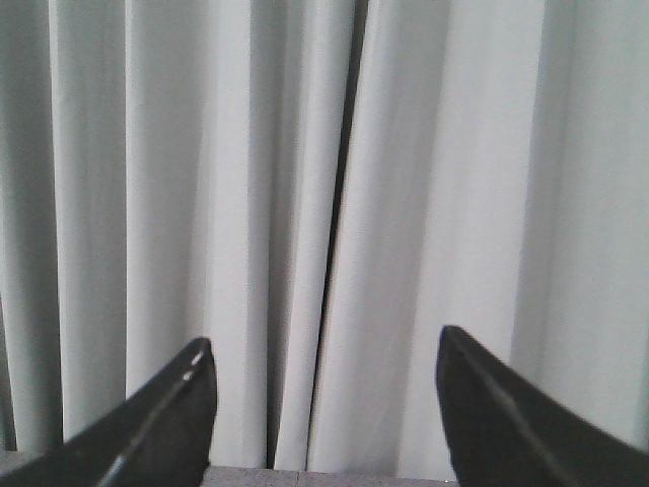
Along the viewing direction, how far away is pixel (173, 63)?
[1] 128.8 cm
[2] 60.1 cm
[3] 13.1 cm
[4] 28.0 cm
[2]
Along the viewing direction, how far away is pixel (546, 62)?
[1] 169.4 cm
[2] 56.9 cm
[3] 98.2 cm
[2]
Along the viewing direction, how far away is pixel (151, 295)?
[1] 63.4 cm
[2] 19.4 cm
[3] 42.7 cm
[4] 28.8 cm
[1]
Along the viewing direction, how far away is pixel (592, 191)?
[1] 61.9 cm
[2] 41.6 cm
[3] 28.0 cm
[1]
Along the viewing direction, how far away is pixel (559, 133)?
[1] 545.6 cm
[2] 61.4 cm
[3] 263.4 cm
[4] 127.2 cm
[2]
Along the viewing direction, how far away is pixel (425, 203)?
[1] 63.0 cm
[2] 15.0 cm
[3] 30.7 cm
[1]
